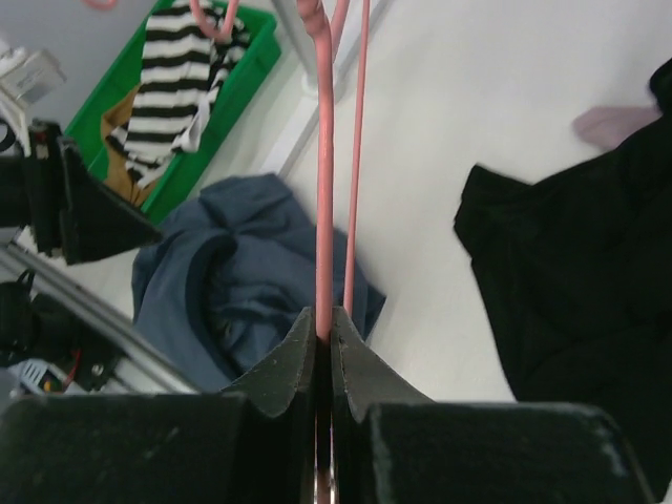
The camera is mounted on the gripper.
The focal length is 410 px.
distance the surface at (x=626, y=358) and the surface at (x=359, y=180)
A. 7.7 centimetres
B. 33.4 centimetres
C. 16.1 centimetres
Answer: B
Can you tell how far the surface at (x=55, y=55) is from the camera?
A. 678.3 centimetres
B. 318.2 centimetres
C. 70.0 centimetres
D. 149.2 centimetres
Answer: C
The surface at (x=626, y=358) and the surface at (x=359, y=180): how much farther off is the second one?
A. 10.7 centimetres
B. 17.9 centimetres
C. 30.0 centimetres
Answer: B
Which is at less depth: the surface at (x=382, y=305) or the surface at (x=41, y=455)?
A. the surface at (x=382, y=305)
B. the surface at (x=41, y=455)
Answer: B
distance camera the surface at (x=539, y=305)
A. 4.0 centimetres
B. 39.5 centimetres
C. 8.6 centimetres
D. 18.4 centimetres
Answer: B
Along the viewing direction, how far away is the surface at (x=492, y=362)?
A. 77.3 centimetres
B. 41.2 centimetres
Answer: B
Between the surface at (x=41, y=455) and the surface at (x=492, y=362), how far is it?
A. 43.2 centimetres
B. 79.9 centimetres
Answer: A
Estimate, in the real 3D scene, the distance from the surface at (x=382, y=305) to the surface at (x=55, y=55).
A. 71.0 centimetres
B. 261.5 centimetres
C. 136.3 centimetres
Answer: A
